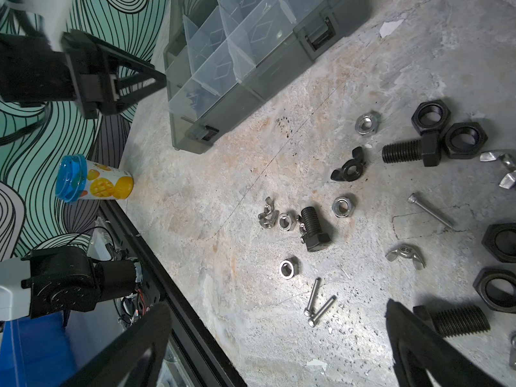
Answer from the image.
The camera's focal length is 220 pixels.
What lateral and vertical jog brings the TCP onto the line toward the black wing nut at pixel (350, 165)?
right 7.2 centimeters, then up 1.7 centimeters
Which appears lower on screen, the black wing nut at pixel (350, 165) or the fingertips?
the fingertips
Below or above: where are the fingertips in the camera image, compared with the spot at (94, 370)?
above
